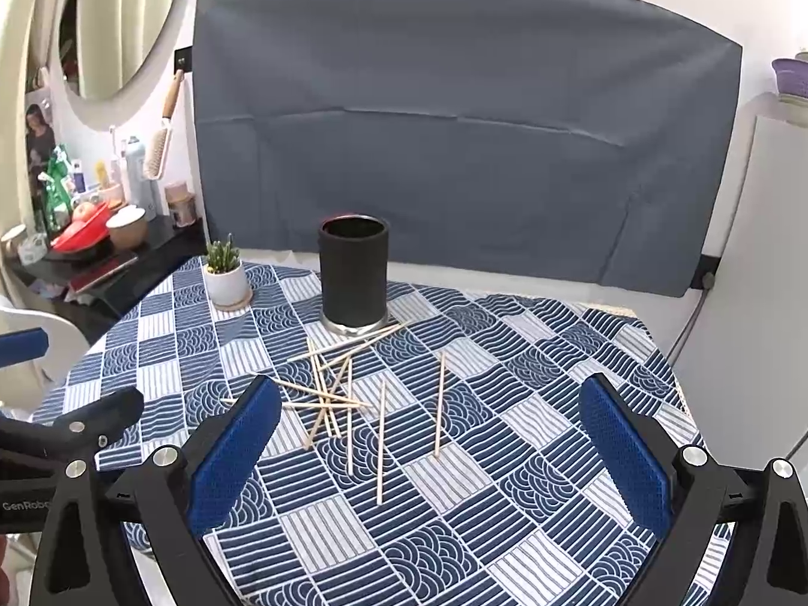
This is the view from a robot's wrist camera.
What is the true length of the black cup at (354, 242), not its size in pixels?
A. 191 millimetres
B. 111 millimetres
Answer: A. 191 millimetres
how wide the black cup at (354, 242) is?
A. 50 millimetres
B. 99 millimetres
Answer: B. 99 millimetres
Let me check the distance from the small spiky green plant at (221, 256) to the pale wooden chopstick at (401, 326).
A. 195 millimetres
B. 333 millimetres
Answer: B. 333 millimetres
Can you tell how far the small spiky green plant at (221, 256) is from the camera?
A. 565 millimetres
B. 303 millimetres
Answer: A. 565 millimetres
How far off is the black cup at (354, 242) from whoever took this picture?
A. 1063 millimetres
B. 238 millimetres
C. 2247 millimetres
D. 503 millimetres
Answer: D. 503 millimetres
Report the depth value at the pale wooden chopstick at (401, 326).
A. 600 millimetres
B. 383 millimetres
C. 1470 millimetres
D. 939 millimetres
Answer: A. 600 millimetres
